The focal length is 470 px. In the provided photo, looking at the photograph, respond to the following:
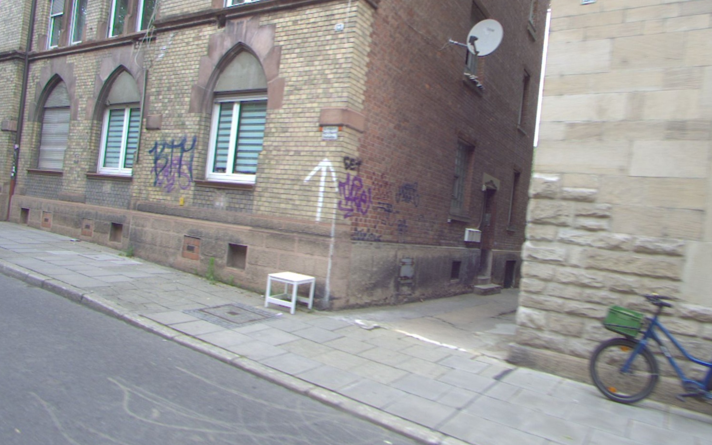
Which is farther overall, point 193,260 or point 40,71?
point 40,71

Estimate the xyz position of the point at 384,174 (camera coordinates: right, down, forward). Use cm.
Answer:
(52, -84, 846)

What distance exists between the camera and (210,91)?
9403 mm

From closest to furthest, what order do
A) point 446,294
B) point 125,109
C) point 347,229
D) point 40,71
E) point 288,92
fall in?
point 347,229, point 288,92, point 446,294, point 125,109, point 40,71

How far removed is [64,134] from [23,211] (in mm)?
2503

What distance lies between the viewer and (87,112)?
12317mm

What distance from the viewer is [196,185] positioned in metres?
9.34

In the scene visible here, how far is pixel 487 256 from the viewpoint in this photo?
45.1ft

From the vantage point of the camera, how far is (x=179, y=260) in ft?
30.8

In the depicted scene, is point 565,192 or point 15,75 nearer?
point 565,192

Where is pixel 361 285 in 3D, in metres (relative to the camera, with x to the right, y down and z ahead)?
(0.10, 1.03, 8.01)

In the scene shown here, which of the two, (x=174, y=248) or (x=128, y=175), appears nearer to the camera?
(x=174, y=248)

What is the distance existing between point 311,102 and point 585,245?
4.75 meters

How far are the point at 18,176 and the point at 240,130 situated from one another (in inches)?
305

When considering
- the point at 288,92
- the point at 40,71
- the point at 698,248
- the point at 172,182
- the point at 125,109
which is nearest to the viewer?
the point at 698,248

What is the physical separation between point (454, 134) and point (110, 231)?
819 cm

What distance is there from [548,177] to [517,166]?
10.1 m

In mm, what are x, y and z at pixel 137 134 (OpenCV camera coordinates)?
(-5117, -1985, 11534)

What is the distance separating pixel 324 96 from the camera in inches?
303

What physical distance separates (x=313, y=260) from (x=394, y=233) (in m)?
2.03

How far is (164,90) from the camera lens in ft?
33.2

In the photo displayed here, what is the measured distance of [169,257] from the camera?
9.53 meters

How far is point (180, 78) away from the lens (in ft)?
32.4
